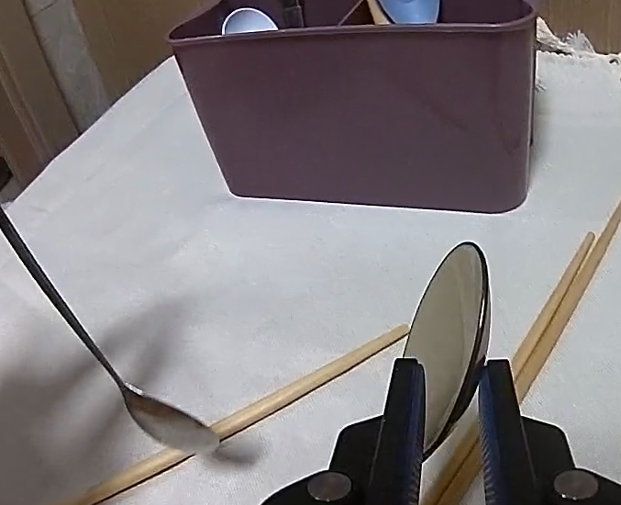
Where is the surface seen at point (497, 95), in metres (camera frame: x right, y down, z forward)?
(0.078, -0.068, 0.226)

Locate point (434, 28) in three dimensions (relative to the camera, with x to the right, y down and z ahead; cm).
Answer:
(4.7, -9.1, 21.2)

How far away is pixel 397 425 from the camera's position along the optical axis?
3.52 inches

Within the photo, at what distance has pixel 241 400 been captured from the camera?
23.6cm

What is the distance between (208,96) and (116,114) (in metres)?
0.217

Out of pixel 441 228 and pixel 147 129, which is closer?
pixel 441 228

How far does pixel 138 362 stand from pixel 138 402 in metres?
0.027

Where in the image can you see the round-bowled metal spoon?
(452, 317)

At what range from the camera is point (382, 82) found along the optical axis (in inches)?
9.52

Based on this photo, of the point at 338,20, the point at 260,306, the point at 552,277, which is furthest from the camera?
the point at 338,20

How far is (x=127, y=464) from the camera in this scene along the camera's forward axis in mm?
227

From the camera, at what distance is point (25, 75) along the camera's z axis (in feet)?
1.927

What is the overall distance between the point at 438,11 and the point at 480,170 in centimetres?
9.0

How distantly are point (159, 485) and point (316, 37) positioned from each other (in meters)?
0.201

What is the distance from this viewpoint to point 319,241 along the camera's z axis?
0.956ft

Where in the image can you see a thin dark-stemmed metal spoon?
[158, 417]

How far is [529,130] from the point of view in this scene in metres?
0.245

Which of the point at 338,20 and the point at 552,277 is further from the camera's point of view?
the point at 338,20

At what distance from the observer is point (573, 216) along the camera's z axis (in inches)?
10.11
